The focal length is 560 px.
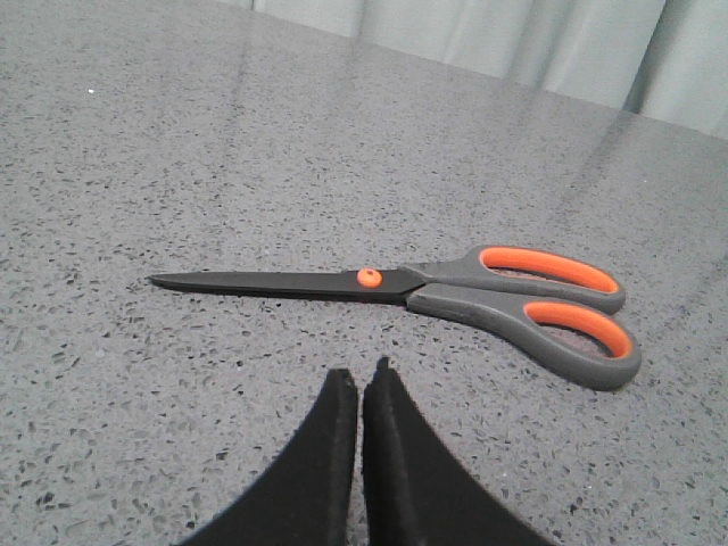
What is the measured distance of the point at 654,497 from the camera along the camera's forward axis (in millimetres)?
177

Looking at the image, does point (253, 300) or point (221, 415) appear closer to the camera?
point (221, 415)

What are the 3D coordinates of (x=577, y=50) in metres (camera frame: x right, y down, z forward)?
(0.213, -0.200, 0.567)

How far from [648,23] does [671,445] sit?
0.499m

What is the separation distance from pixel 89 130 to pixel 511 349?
22.3cm

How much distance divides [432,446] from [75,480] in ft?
0.324

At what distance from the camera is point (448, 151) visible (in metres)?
0.382

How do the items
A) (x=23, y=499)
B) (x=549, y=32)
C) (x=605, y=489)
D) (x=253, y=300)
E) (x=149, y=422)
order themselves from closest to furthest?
(x=23, y=499) → (x=149, y=422) → (x=605, y=489) → (x=253, y=300) → (x=549, y=32)

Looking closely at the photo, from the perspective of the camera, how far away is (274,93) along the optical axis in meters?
0.386

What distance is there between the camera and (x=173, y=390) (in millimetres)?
164

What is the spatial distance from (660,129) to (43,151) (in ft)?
1.836

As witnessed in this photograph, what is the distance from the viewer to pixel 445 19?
55.8cm

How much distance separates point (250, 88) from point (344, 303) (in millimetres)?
221

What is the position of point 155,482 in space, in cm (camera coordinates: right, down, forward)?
(-5.2, 5.8, 14.1)

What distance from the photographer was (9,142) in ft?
0.820

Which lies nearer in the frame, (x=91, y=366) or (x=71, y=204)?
(x=91, y=366)

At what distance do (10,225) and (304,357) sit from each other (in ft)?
0.387

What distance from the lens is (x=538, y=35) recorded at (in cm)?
57.4

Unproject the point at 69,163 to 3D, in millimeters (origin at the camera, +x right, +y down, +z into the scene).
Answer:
(-130, -38, 249)

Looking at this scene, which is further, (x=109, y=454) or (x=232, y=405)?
(x=232, y=405)

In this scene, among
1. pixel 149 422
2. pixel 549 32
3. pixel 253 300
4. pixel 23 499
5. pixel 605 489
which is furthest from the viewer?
pixel 549 32

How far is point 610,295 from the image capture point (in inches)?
9.99

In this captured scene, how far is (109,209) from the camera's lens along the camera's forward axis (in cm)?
22.8
